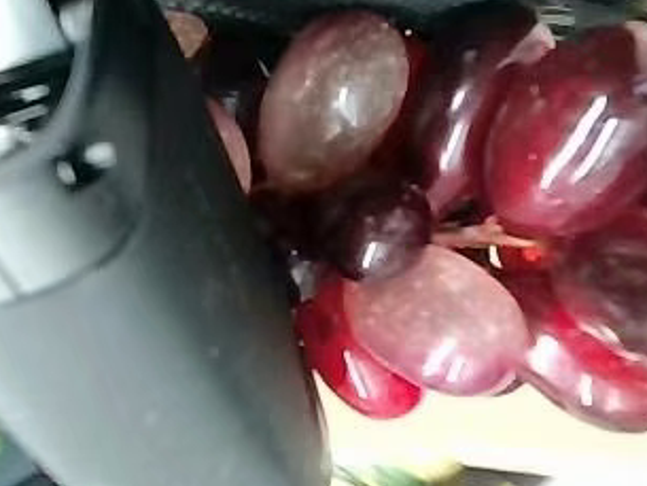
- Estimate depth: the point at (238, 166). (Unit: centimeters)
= 9.2
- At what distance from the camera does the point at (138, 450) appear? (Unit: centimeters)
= 7.0
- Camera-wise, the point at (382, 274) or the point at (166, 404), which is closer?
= point at (166, 404)
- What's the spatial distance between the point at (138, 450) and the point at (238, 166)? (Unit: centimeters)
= 4.1
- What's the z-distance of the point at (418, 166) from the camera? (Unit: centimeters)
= 9.0
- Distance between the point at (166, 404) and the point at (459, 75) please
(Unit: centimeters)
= 5.4
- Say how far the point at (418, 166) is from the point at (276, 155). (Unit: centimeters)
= 2.0
